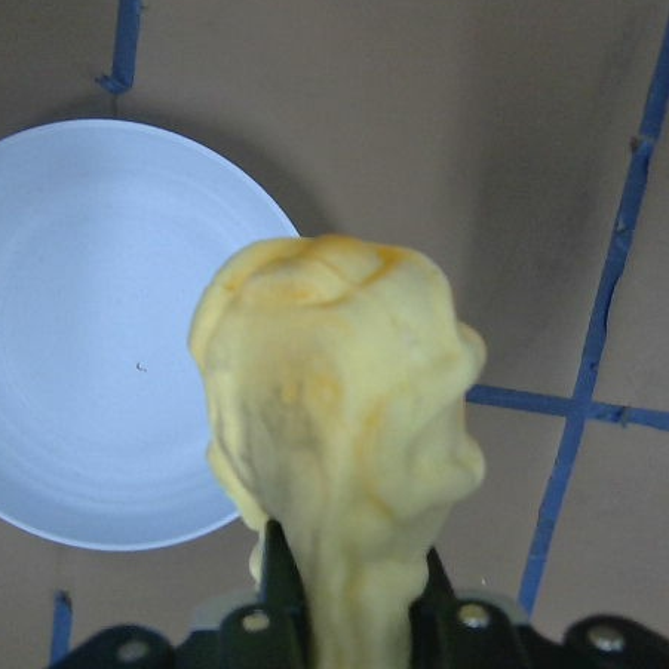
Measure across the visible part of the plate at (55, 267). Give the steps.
Real span ≈ 19.8 cm
Edges: (33, 533), (122, 122)
Span in pixels = √((122 − 33)² + (533 − 122)²) = 421 px
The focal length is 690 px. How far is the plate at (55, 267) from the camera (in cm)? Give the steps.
Depth = focal length × real span / span in pixels = 690 × 19.8 / 421 = 32.5 cm
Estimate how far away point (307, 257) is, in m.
0.146
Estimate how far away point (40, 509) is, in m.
0.337
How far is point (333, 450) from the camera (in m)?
0.129
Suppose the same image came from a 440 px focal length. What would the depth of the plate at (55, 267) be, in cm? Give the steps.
Depth = focal length × real span / span in pixels = 440 × 19.8 / 421 = 20.7 cm
